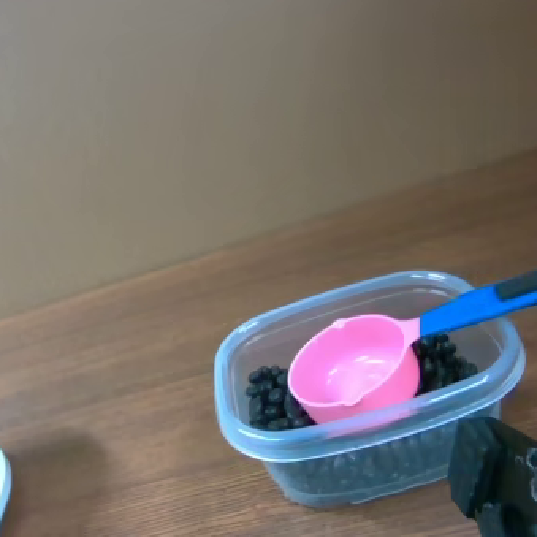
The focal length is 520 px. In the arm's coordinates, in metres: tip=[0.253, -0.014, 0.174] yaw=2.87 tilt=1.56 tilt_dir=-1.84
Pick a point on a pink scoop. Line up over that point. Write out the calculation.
Pink scoop: pixel (355, 369)
Where the gripper would land: below the picture
Error right in the picture ≈ 0.040 m
Error up in the picture ≈ 0.178 m
Picture right, in the arm's axes = (cos(yaw), sin(yaw)) = (cos(2.87), sin(2.87)) = (-0.963, 0.268)
Picture up, in the arm's axes = (-sin(yaw), cos(yaw)) = (-0.268, -0.963)
Move = error right · picture right + error up · picture up = 0.040 · (-0.963, 0.268) + 0.178 · (-0.268, -0.963) = (-0.086, -0.161) m
Goal = tip + move = (0.253, -0.014) + (-0.086, -0.161) = (0.167, -0.175) m
Length of the move = √((-0.086)² + (-0.161)²) = 0.183 m
Already lined up (within 0.02 m)? 0.183 ≥ 0.02, so no
